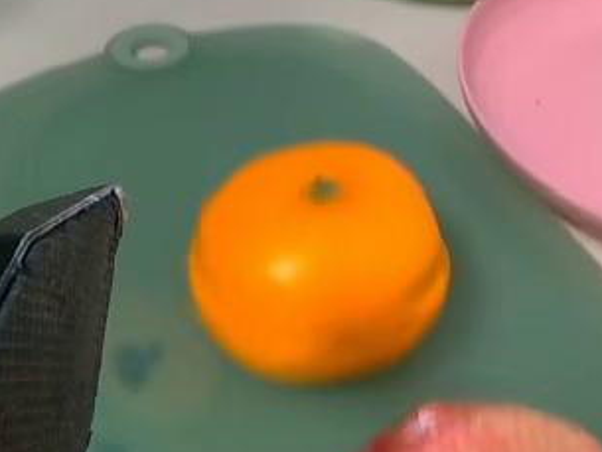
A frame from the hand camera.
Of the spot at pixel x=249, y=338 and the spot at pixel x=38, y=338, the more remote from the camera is the spot at pixel x=249, y=338.
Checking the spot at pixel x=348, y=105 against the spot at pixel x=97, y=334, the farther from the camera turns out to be the spot at pixel x=348, y=105.
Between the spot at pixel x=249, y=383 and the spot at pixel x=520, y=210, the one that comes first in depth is the spot at pixel x=249, y=383.
